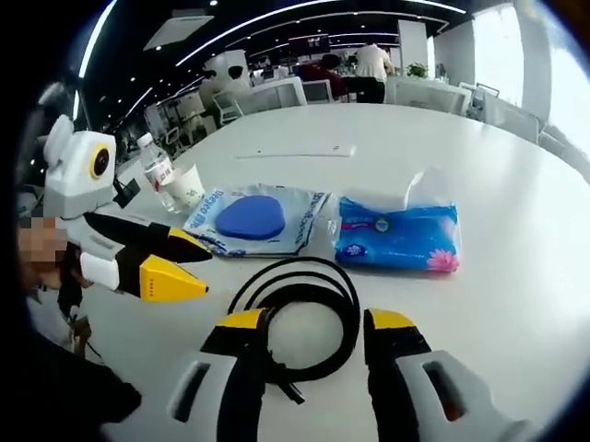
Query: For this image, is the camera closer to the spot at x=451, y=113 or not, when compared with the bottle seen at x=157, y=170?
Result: No
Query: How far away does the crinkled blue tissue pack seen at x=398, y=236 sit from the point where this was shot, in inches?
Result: 7.4in
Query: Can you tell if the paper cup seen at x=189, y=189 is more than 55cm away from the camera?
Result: No
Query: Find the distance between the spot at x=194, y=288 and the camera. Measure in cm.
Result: 11.5cm
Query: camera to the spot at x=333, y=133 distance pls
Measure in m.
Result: 0.503m
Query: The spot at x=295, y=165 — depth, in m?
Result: 0.394m
